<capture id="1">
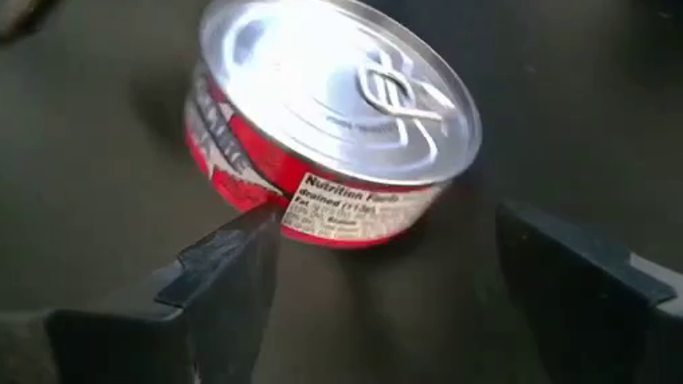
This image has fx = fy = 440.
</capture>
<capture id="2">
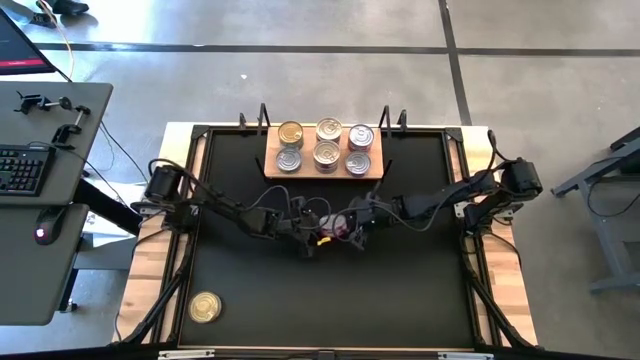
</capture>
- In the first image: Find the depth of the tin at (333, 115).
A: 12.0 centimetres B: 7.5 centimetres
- A
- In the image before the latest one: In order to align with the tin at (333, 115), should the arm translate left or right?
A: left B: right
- A
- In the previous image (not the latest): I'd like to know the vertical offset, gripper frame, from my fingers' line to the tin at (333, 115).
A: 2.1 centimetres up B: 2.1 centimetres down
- A
